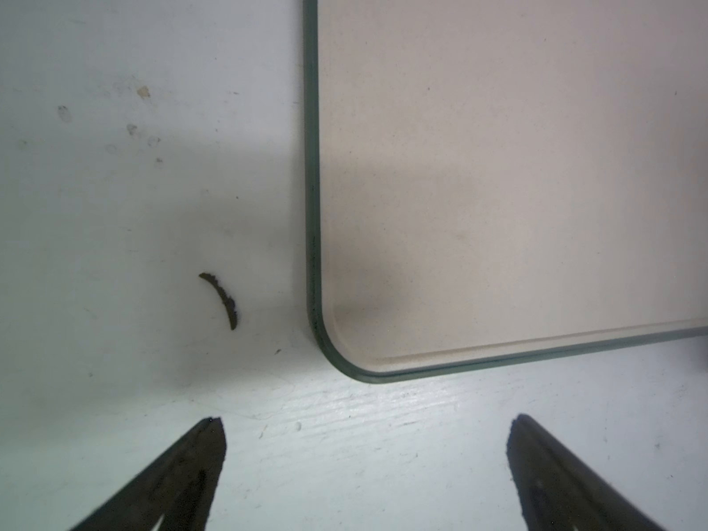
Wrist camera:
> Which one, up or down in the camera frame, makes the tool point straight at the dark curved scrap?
up
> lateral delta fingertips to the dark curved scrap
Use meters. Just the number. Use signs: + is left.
+0.060
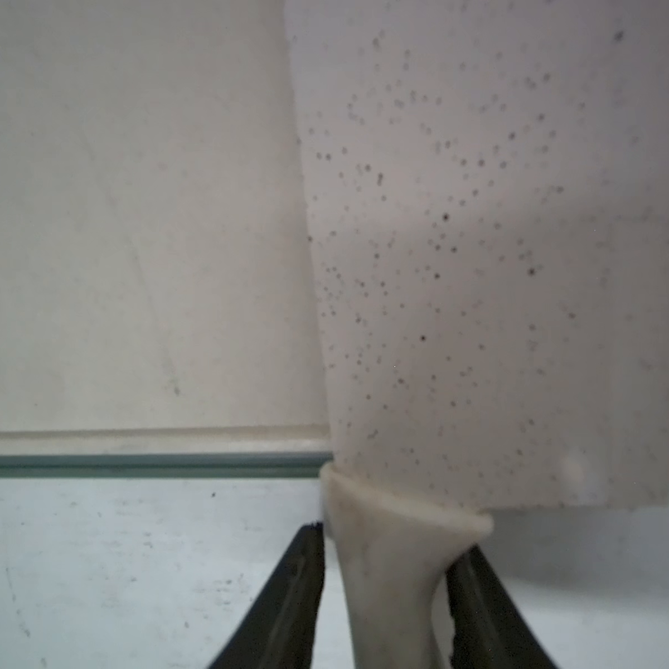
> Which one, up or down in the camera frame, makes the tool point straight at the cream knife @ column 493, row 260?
up
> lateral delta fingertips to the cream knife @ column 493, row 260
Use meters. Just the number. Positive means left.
-0.022
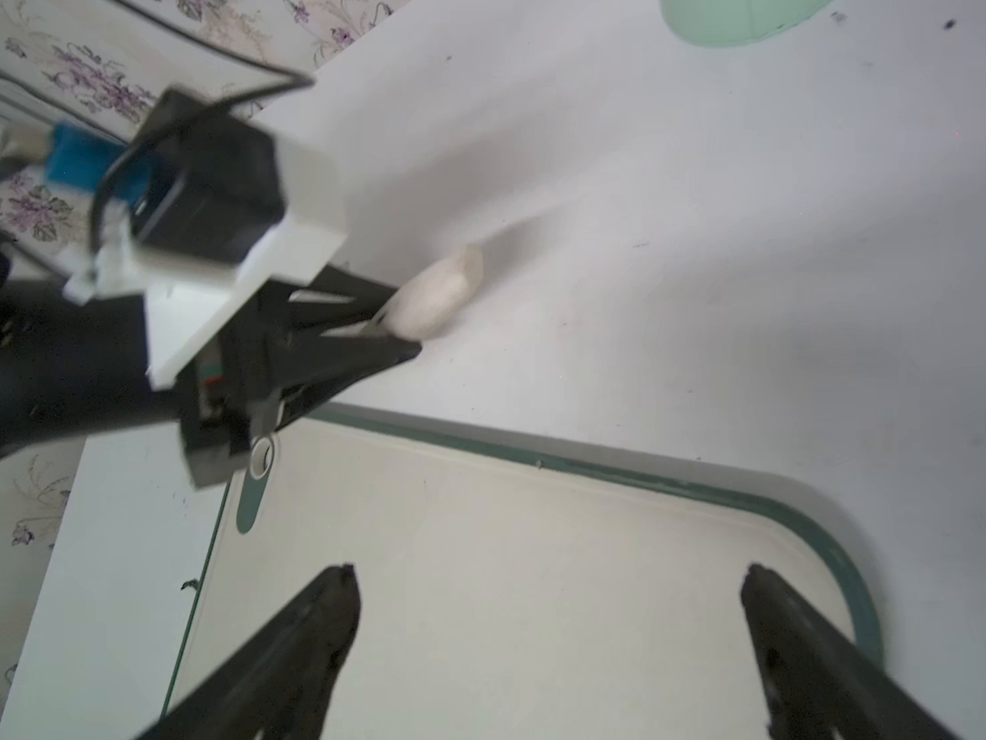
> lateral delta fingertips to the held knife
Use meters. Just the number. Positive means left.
+0.049
